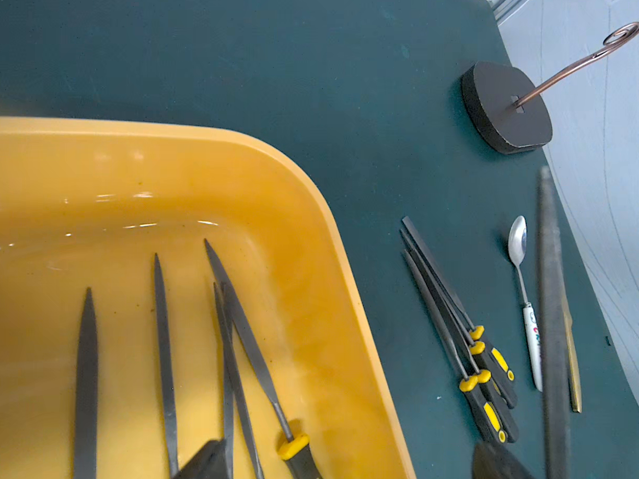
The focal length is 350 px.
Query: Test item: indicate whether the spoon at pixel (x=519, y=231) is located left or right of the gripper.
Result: right
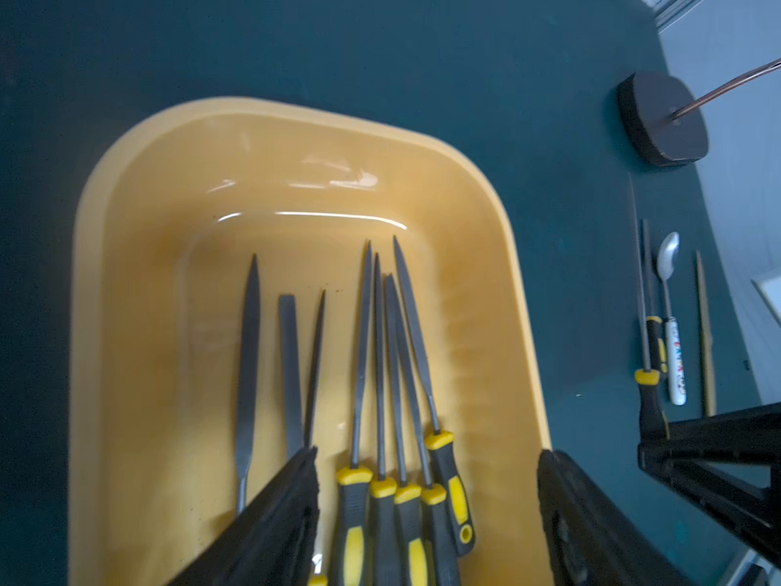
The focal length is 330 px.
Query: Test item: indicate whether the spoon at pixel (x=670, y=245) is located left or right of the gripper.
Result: right
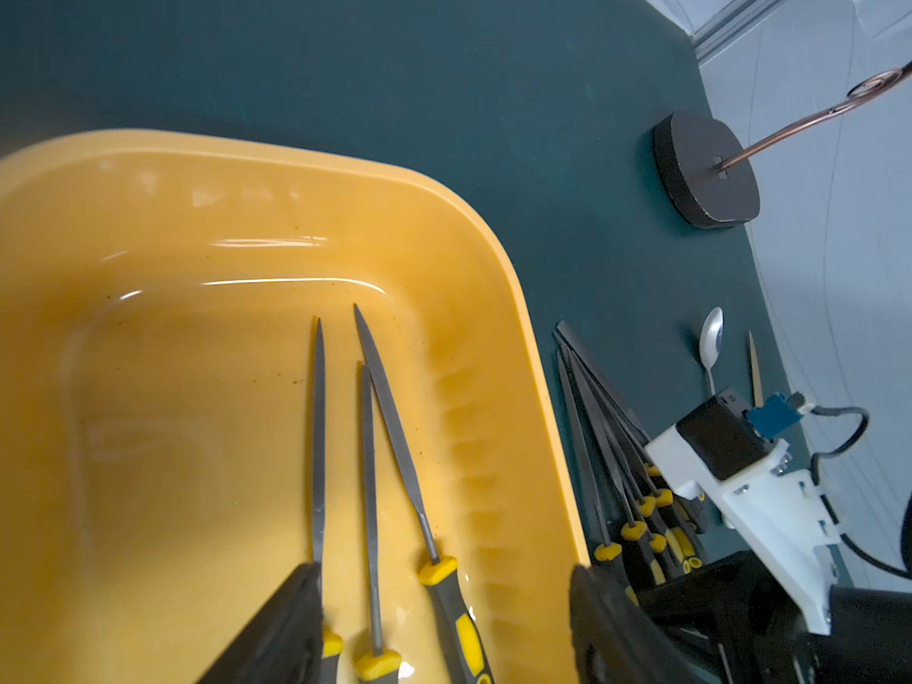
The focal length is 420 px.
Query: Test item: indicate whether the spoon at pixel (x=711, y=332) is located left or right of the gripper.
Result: right
